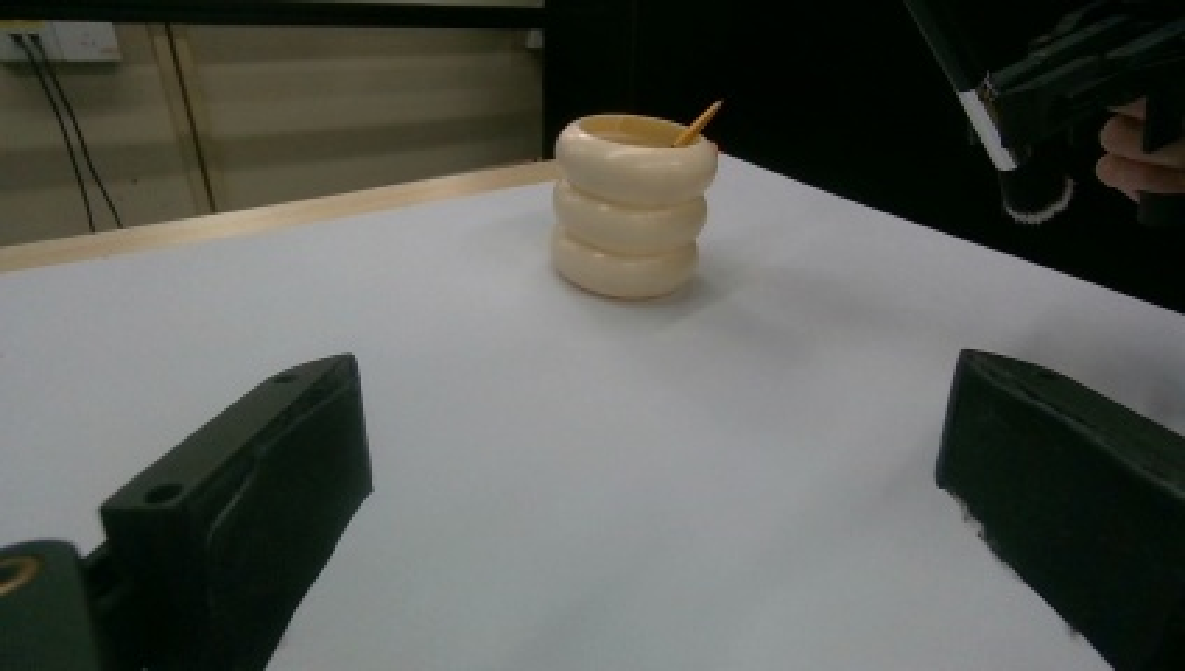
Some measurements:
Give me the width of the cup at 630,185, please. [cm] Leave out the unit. 9.6
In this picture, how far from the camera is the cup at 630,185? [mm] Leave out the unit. 354
